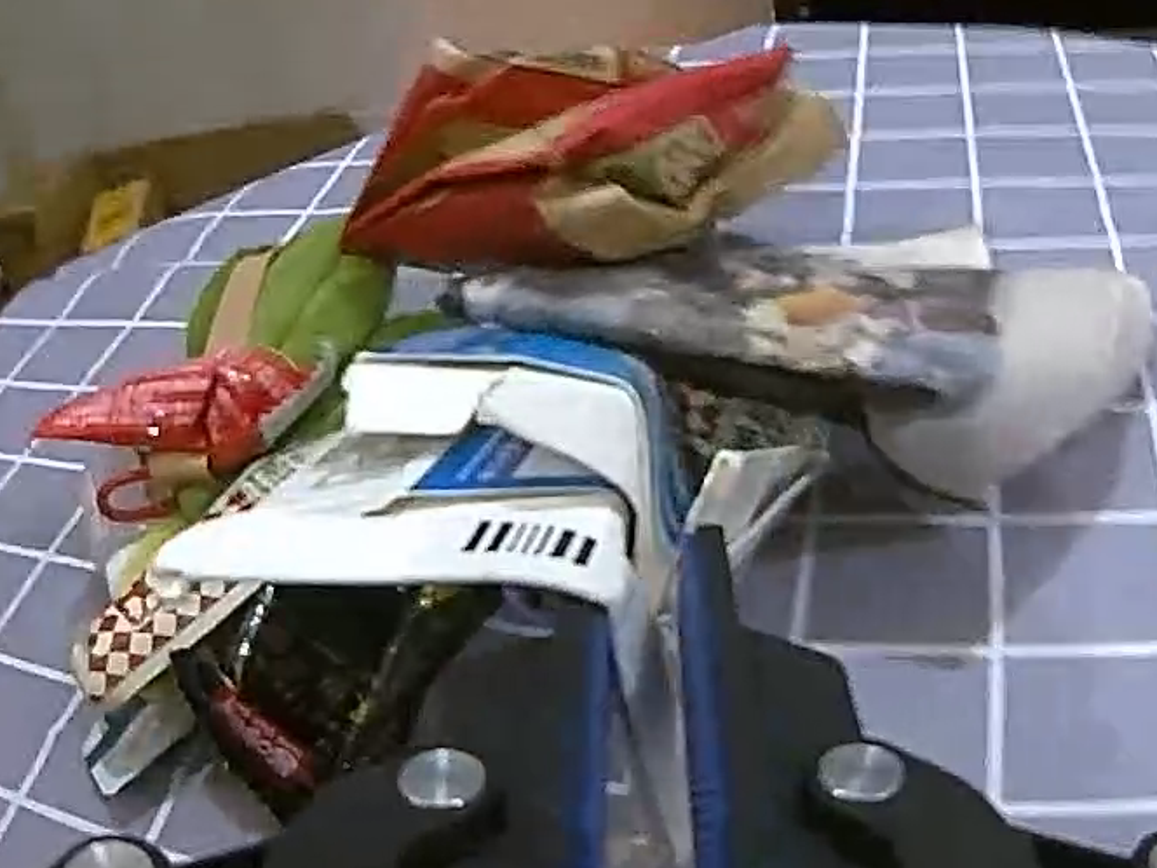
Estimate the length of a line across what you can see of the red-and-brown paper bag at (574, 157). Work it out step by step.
Real span ≈ 10.0 cm
Endpoints: (375, 158), (826, 156)
Span in the image = √((826 − 375)² + (158 − 156)²) = 451 px
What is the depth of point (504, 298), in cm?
20.3
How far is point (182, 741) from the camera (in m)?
0.19
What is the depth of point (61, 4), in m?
1.16
